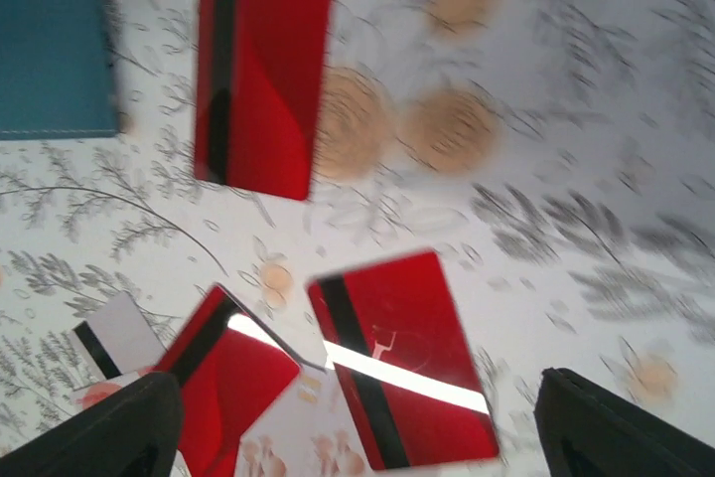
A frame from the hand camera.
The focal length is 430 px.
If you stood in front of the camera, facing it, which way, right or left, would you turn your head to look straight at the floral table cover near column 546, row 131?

left

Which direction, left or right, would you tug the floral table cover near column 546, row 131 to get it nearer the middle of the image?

left

